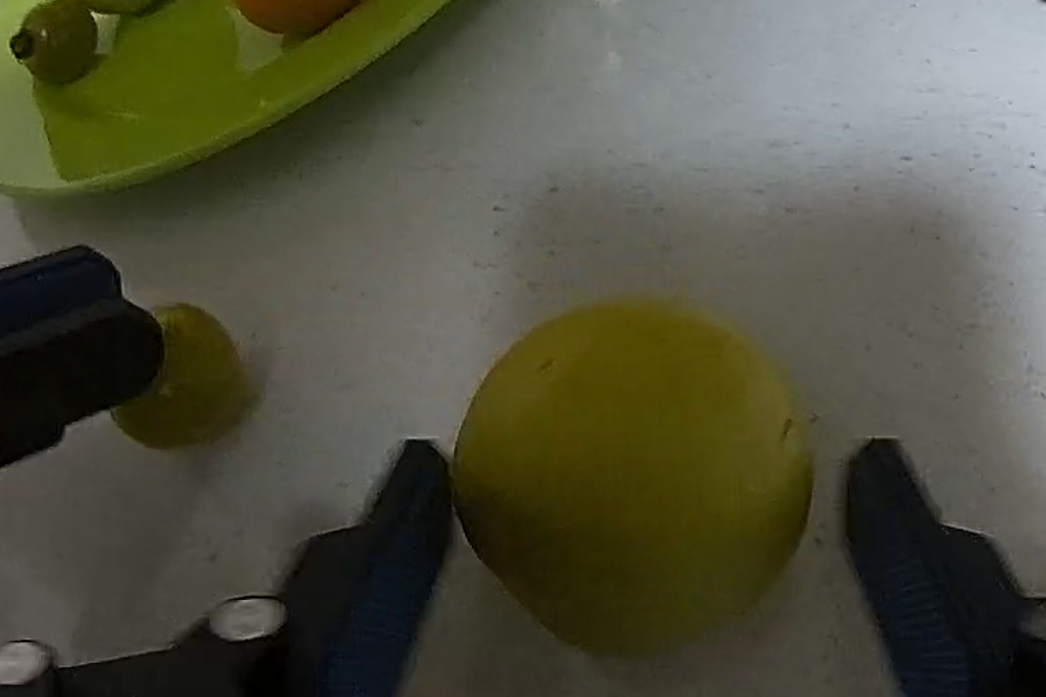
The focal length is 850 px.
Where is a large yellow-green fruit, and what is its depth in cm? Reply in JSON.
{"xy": [632, 457], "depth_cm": 9.4}
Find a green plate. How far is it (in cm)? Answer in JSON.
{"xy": [183, 81], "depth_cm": 21.8}
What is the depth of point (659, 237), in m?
0.172
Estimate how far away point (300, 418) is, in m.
0.154
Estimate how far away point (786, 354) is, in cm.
15.2
